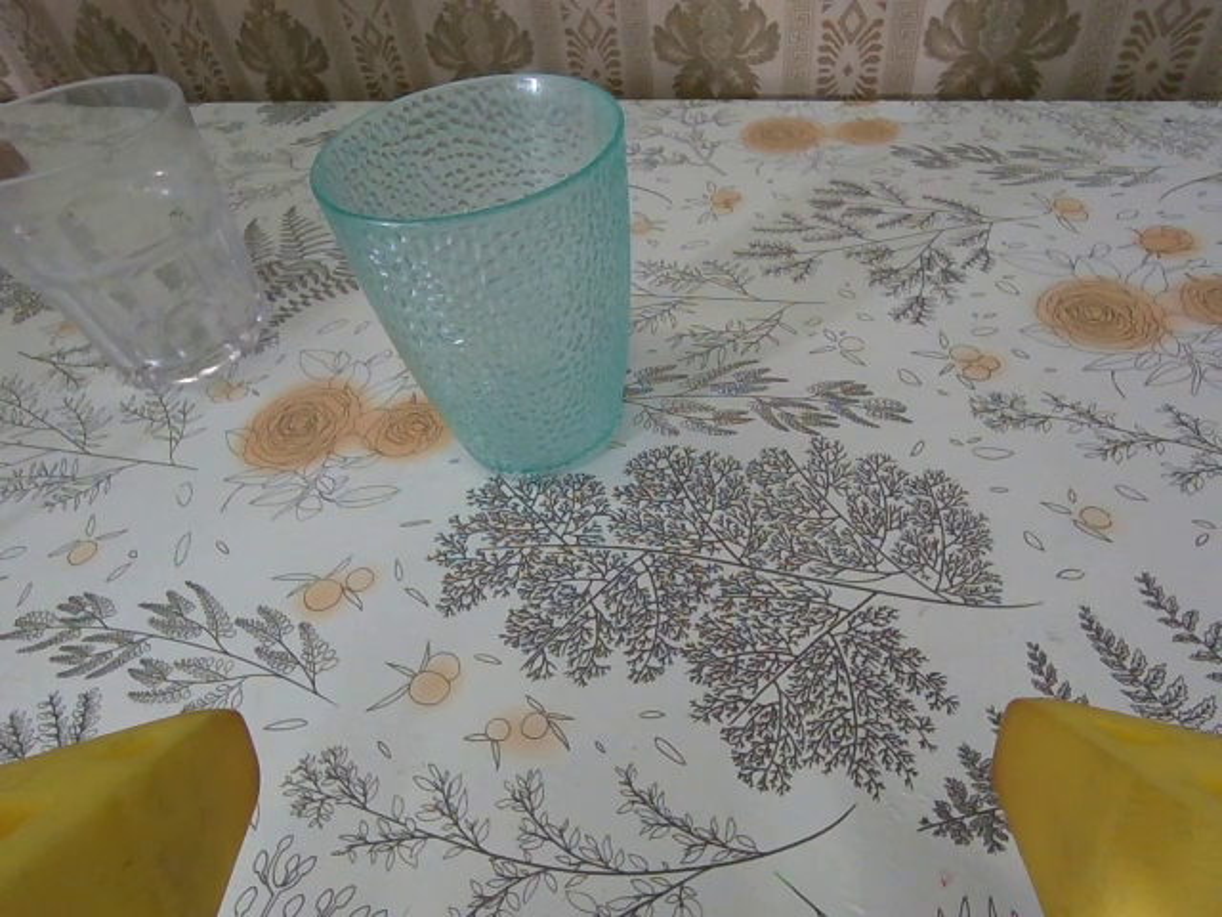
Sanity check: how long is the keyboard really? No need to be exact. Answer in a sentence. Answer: I don't see the keyboard anywhere in the frame.
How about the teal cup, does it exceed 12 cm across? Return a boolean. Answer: False
